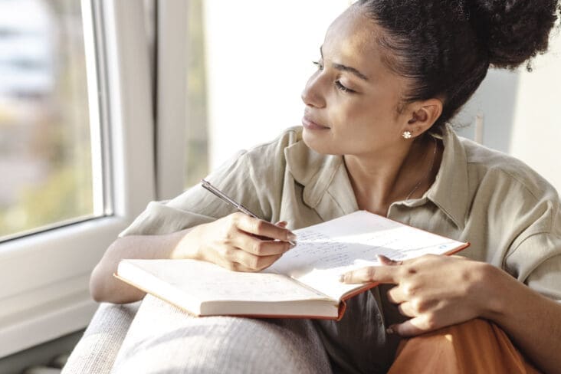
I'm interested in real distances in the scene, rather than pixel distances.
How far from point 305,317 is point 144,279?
223 millimetres

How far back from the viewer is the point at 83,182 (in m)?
1.94

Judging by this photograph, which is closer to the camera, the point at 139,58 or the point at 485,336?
the point at 485,336

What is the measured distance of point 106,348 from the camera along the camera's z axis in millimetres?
1324

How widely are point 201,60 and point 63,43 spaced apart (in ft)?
1.30

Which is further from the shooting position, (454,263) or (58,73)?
(58,73)

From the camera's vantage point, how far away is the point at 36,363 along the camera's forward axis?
1.83m

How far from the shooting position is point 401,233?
1.23 meters

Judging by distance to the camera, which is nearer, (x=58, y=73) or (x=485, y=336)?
(x=485, y=336)

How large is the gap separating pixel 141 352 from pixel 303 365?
0.66 feet

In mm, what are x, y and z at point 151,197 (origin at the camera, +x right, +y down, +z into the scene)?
(-310, 25, 2008)

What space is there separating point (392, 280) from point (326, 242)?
146mm

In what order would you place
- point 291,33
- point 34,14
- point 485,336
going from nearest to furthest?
point 485,336 → point 34,14 → point 291,33

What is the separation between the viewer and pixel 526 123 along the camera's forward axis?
2173 mm

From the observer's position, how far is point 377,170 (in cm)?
148

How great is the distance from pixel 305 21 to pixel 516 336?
4.66 ft

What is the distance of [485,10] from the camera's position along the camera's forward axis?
139 centimetres

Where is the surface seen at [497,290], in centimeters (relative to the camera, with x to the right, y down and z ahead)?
(28, 13, 110)

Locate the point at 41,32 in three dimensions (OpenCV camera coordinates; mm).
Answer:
(-504, -325, 1751)

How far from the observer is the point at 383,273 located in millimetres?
1098

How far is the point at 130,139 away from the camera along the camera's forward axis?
1.92m

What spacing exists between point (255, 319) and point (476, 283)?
29 cm

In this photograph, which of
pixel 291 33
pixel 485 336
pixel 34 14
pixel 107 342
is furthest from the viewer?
pixel 291 33
